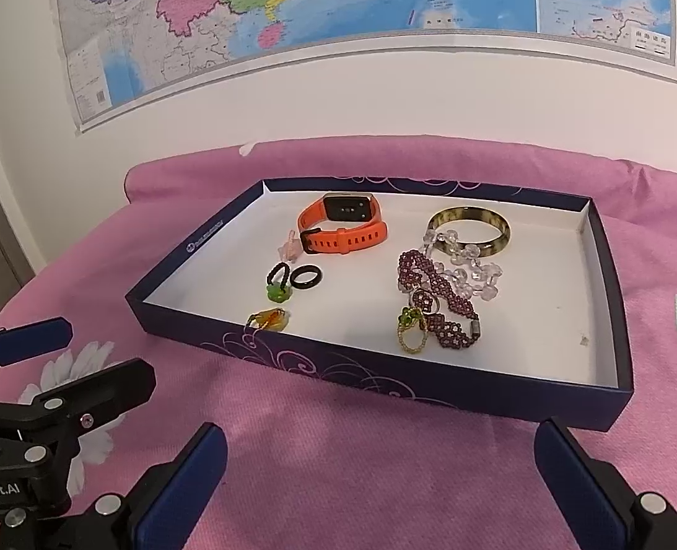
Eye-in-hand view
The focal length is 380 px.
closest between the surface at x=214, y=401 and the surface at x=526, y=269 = The surface at x=214, y=401.
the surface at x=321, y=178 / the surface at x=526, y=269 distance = 19.4cm.
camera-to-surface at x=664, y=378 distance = 13.9cm.
